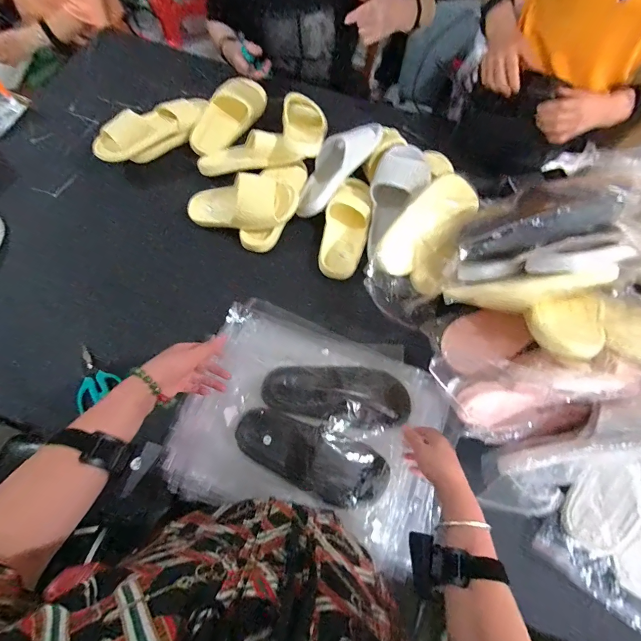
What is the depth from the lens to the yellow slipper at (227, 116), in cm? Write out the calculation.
Opposite edges: (191, 149), (257, 83)
Real size across the line of sight ≈ 22.5 cm
Size in pixels = √((257 - 191)² + (149 - 83)²) = 93 px
Focal length ≈ 340 px
Depth = focal length · real size / size in pixels = 340 · 22.5 / 93 = 82.3 cm
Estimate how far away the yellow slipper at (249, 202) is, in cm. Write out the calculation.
Opposite edges: (190, 199), (297, 207)
Real size across the line of sight ≈ 22.4 cm
Size in pixels = √((297 - 190)² + (207 - 199)²) = 107 px
Depth = focal length · real size / size in pixels = 340 · 22.4 / 107 = 71.2 cm
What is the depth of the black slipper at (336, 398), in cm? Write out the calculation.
Opposite edges: (263, 381), (411, 406)
Real size across the line of sight ≈ 25.8 cm
Size in pixels = √((411 - 263)² + (406 - 381)²) = 150 px
Depth = focal length · real size / size in pixels = 340 · 25.8 / 150 = 58.5 cm
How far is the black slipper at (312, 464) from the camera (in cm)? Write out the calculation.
Opposite edges: (234, 431), (385, 490)
Real size across the line of sight ≈ 26.5 cm
Size in pixels = √((385 - 234)² + (490 - 431)²) = 162 px
Depth = focal length · real size / size in pixels = 340 · 26.5 / 162 = 55.6 cm
